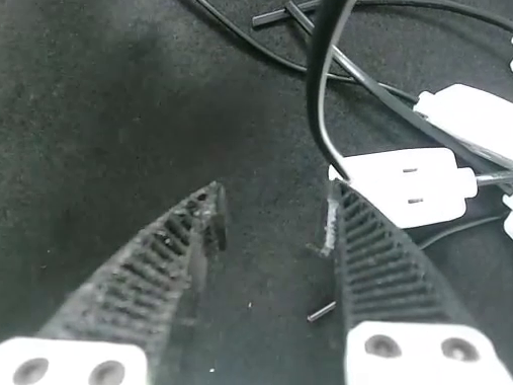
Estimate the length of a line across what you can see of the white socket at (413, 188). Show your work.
Real span ~ 2.9 cm
Opposite edges: (408, 149), (418, 226)
Span in pixels = sqrt((418 - 408)**2 + (226 - 149)**2) = 78 px
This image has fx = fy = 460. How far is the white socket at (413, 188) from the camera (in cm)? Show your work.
Distance = focal length * real span / span in pixels = 460 * 2.9 / 78 = 17.1 cm
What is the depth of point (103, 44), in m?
0.20
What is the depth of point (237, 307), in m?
0.18
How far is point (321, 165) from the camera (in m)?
0.20
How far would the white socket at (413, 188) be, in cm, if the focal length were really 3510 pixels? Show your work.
Distance = focal length * real span / span in pixels = 3510 * 2.9 / 78 = 130.5 cm
